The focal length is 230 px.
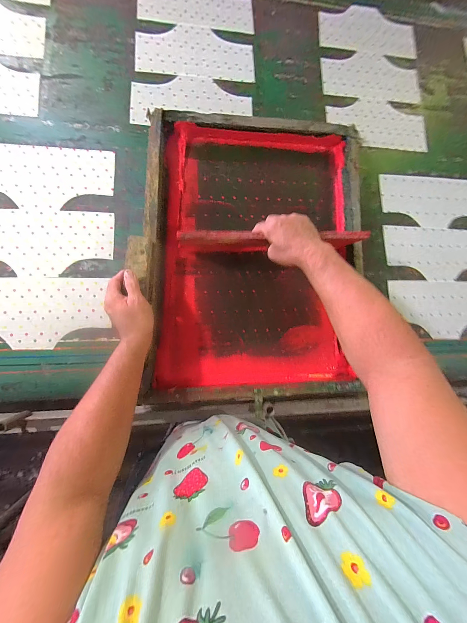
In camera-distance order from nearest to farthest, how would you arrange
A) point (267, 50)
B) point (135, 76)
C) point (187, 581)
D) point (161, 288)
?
point (187, 581), point (161, 288), point (135, 76), point (267, 50)

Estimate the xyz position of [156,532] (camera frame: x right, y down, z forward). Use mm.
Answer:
(-77, 220, 229)

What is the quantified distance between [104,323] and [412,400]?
0.55 meters

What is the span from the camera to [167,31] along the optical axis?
624 millimetres

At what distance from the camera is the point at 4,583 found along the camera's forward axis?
0.21 metres

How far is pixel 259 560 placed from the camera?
0.19 meters

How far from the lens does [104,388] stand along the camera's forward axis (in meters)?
0.35

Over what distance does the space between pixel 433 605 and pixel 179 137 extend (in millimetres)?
784

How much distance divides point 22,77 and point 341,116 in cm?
82.8

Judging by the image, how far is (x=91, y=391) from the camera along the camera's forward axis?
0.36 m

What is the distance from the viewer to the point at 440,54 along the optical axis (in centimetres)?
73.4

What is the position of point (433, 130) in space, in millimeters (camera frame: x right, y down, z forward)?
(602, -545, 692)

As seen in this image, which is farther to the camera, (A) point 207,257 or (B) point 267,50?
(B) point 267,50

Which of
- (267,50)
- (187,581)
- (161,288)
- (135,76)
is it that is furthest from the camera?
(267,50)

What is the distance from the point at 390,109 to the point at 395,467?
0.94m

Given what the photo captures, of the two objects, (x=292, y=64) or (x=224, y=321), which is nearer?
(x=224, y=321)

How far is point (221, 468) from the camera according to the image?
30.3cm

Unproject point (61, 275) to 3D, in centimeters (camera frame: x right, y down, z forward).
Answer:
(-38.3, -8.1, 51.3)

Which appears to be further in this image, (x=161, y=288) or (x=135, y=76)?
(x=135, y=76)

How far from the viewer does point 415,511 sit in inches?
7.11

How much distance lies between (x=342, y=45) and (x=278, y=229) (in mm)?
742

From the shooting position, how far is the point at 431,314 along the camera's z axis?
618 mm

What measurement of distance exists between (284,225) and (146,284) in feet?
0.96
